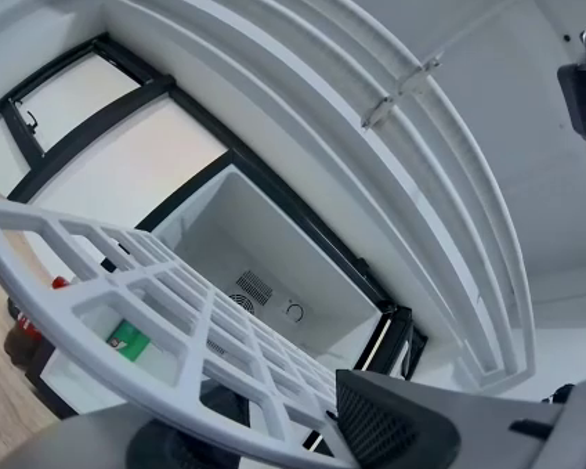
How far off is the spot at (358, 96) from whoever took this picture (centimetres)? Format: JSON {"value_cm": 82}
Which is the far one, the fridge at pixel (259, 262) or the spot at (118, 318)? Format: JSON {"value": "fridge at pixel (259, 262)"}
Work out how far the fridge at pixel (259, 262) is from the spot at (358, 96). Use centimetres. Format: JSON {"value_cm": 83}
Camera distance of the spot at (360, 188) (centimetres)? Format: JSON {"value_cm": 106}
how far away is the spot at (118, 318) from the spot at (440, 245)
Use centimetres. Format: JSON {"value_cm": 143}
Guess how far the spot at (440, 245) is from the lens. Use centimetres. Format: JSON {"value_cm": 109}
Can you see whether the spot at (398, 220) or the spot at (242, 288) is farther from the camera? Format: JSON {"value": "spot at (398, 220)"}
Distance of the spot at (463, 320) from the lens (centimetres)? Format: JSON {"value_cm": 125}
